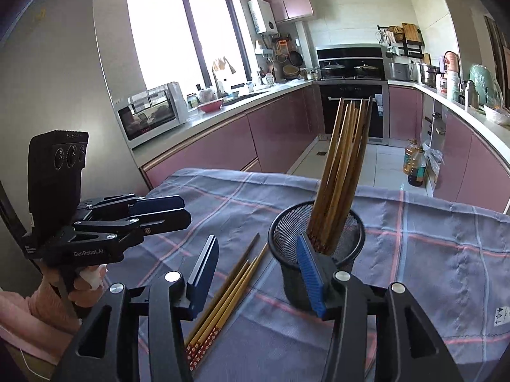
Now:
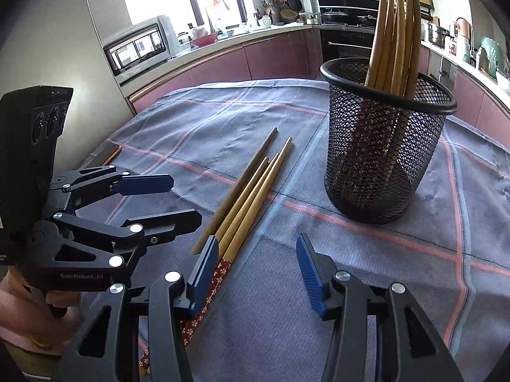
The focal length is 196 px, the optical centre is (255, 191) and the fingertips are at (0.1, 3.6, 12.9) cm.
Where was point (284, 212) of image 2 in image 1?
[255, 301]
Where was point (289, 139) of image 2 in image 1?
[266, 243]
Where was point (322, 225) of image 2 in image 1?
[276, 310]
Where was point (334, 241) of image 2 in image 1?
[282, 320]
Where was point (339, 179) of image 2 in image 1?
[292, 280]
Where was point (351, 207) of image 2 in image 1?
[297, 301]
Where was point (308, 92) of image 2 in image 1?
[289, 192]
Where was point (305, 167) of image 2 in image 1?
[273, 269]
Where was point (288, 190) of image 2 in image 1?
[259, 285]
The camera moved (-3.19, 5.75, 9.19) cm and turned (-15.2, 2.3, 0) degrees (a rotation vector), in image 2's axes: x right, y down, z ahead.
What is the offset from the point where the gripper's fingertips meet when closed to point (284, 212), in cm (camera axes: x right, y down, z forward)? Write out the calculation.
In image 1: (255, 301)
Lens distortion: noticeable, but triangulation still works here
Corrected for the turn = (255, 301) rotated by (15.2, -2.3, 0) degrees = (247, 240)
Parallax in x = 247 - 284 = -37 px
Pixels from centre = 247 - 255 = -8 px
Depth = (focal length × move right - pixels from centre × move ahead) / parallax = (196 × (-3.19) - (-8) × 9.19) / (-37) = (-625.24 - (-73.52)) / (-37) = -551.72 / (-37) = 14.9 cm
Right of the camera = (x - centre x) × depth / focal length = (284 - 255) × 14.9 / 196 = 2.2 cm
Down from the camera = (y - centre y) × depth / focal length = (212 - 191) × 14.9 / 196 = 1.6 cm
From the fingertips = (right, down, depth) - fingertips = (2.2, 1.6, 14.9) - (0.1, 3.6, 12.9) = (2.1, -2.0, 2.0) cm
Between the fingers? no
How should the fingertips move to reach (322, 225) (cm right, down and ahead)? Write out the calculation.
In image 1: (276, 310)
Lens distortion: noticeable, but triangulation still works here
Corrected for the turn = (276, 310) rotated by (15.2, -2.3, 0) degrees = (266, 247)
Parallax in x = 266 - 322 = -56 px
Pixels from centre = 266 - 255 = 11 px
Depth = (focal length × move right - pixels from centre × move ahead) / parallax = (196 × (-3.19) - 11 × 9.19) / (-56) = (-625.24 - 101.09) / (-56) = -726.33 / (-56) = 13.0 cm
Right of the camera ≈ 4.7 cm
Down from the camera ≈ 2.4 cm
From the fingertips = (right, down, depth) - fingertips = (4.7, 2.4, 13.0) - (0.1, 3.6, 12.9) = (4.6, -1.2, 0.1) cm
Between the fingers? maybe
